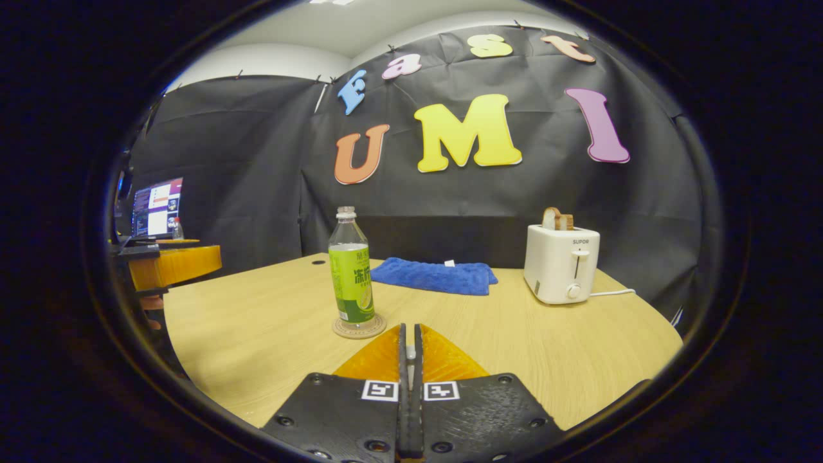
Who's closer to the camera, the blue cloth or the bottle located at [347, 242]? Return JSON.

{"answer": "bottle"}

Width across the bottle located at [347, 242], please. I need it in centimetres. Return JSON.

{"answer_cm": 5.5}

